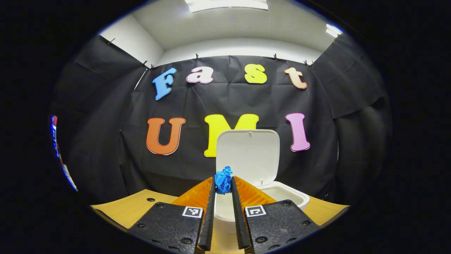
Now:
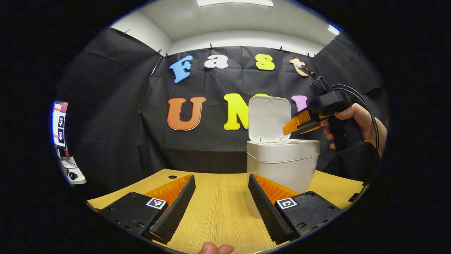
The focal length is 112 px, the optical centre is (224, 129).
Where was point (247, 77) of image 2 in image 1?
[233, 93]
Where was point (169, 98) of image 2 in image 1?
[148, 118]
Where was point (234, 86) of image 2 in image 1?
[217, 105]
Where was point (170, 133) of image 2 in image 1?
[149, 156]
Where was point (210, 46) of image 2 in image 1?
[196, 56]
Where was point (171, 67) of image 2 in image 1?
[154, 81]
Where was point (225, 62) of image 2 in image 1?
[210, 75]
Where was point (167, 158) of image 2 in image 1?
[147, 179]
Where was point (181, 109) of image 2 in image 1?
[159, 131]
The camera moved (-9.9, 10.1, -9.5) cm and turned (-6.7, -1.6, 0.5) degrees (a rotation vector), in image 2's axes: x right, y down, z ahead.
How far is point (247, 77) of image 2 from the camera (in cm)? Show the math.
Match in image 1: (233, 93)
Lens distortion: too large to triangulate
Depth by eye ≈ 79.1 cm
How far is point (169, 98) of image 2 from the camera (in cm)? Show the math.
Match in image 1: (148, 118)
Lens distortion: too large to triangulate
Depth by eye ≈ 78.5 cm
